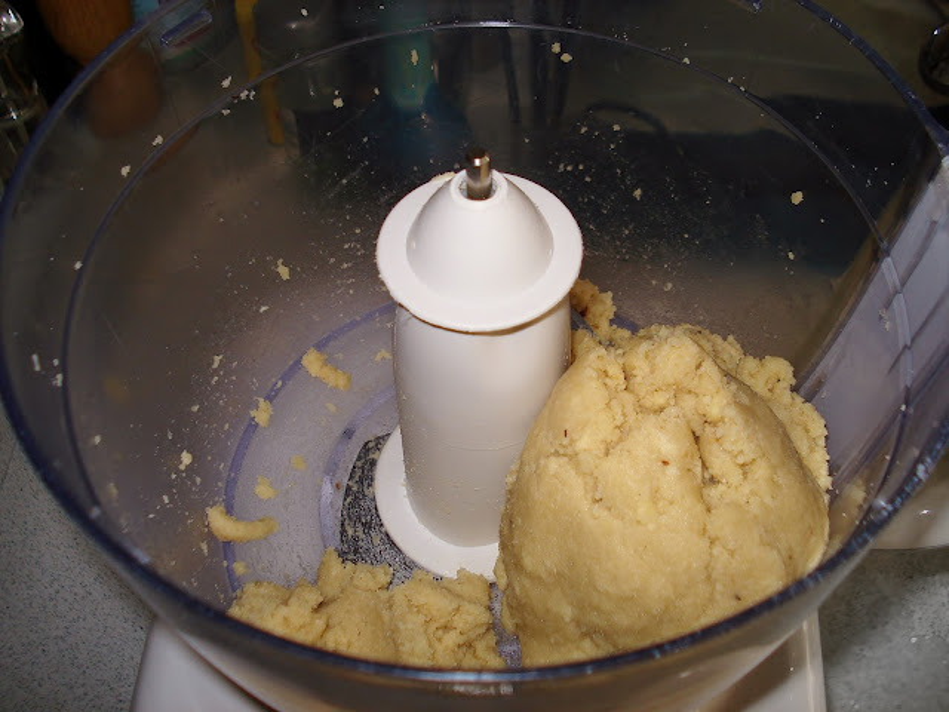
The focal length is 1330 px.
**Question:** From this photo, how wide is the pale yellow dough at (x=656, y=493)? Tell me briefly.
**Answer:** 10.7 centimeters

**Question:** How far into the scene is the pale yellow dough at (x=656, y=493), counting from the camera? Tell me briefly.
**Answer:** About 35.0 centimeters from the camera.

